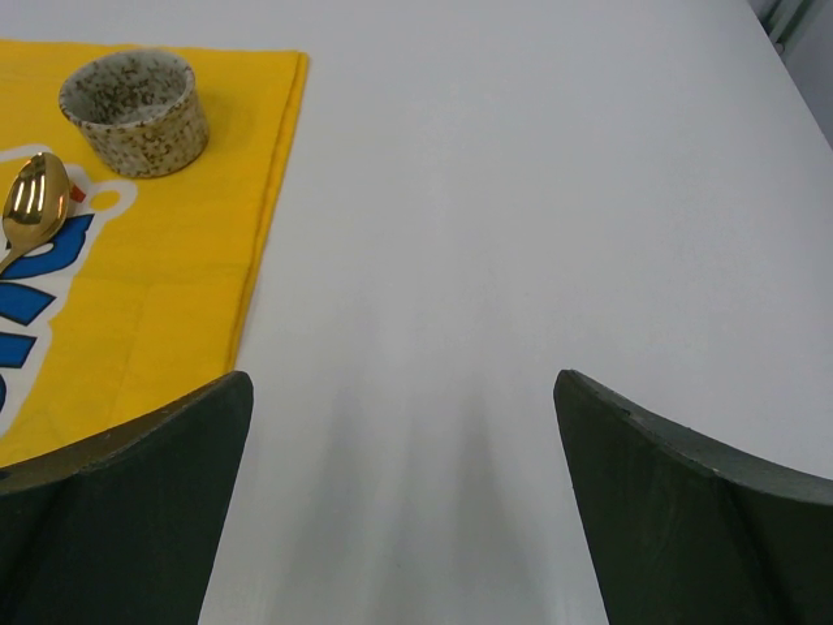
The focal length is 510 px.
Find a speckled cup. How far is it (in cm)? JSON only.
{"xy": [132, 100], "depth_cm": 30.9}
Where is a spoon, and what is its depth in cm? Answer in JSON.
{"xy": [35, 208], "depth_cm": 26.4}
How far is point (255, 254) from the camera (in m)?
0.267
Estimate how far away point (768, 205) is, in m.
0.300
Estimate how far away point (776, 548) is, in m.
0.062
